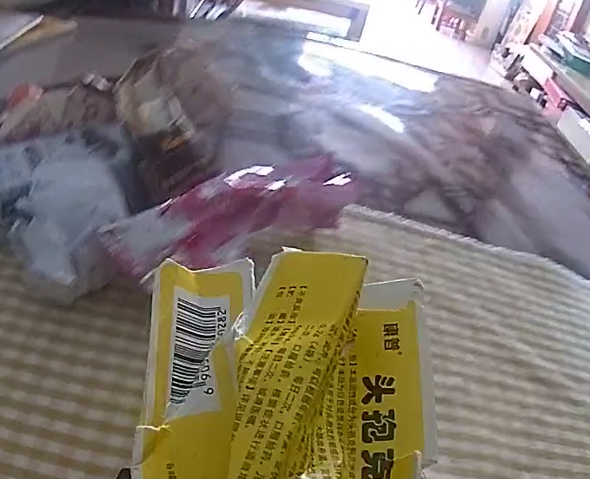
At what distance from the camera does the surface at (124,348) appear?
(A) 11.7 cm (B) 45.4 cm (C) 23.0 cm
C
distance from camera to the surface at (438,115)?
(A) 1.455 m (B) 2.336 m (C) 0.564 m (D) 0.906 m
C
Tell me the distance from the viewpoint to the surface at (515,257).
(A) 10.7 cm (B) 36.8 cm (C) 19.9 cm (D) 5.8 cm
B
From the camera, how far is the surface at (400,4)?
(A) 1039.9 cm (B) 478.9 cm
B
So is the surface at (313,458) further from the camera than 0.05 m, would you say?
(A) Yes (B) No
A
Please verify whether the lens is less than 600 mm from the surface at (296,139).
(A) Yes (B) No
A
